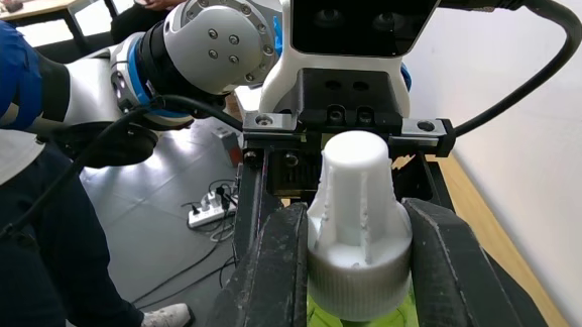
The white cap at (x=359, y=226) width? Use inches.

0.9 inches

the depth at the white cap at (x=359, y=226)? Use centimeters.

8.4 centimeters

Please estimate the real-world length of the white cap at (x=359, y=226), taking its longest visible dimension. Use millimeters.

45 millimeters

